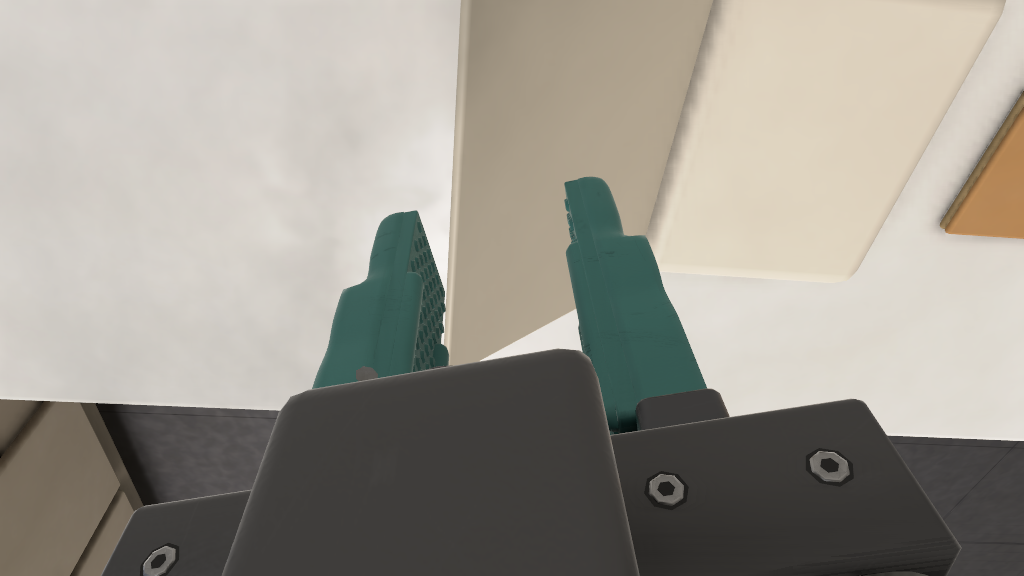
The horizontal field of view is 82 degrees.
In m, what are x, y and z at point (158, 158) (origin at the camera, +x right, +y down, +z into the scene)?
(-0.195, -0.072, 0.328)

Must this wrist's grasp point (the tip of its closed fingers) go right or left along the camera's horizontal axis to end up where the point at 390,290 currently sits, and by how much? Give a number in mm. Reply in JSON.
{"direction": "left", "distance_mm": 23}

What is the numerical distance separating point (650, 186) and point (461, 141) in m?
0.128

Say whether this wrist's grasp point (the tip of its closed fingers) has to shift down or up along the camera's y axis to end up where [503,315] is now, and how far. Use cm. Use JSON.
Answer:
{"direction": "down", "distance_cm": 2.5}

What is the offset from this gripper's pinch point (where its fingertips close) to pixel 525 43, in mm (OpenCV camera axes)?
(7, -63, 27)

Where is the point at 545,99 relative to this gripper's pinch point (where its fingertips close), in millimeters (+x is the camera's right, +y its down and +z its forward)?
(14, -52, 46)

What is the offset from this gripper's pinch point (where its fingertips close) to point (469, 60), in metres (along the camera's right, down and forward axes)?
(-0.009, -0.054, 0.016)

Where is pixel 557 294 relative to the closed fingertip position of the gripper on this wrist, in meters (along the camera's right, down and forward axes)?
(0.024, 0.016, 0.121)

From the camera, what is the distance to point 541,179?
22.6 cm

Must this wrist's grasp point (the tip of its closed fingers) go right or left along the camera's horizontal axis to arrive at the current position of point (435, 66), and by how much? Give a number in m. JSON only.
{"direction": "left", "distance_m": 0.036}

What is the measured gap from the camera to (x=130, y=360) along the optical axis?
41.9cm

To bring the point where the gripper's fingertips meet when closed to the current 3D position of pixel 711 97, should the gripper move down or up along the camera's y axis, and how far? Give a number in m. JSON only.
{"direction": "up", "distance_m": 0.073}

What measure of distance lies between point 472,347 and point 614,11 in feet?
0.460

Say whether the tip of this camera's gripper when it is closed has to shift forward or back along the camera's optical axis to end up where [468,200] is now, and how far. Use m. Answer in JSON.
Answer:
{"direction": "forward", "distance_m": 0.046}

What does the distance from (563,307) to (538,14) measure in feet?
0.470

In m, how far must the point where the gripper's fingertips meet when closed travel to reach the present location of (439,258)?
0.222

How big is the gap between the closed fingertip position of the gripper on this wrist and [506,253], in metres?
0.077

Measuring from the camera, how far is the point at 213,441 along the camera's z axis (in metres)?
1.857

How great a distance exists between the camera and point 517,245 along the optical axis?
23.7 cm

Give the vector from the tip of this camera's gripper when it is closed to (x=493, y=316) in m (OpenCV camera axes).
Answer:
(-0.005, 0.025, 0.094)
